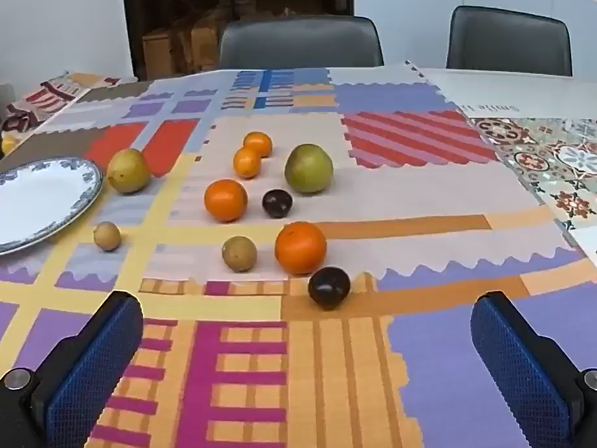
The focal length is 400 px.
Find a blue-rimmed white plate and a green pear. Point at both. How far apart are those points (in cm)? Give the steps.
Blue-rimmed white plate: at (27, 206), depth ≈ 38.2 cm
Green pear: at (308, 168), depth ≈ 38.0 cm
Offset in the image plane ≈ 33.1 cm
Depth offset = 38.2 − 38.0 = 0.2 cm
Total distance = √(offset in the image plane² + depth offset²) = √(33.1² + 0.2²) = 33.1 cm
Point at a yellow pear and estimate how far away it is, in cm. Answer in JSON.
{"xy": [127, 171], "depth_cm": 38.8}
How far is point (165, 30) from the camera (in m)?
1.432
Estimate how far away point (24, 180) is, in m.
0.430
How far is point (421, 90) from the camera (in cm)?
68.9
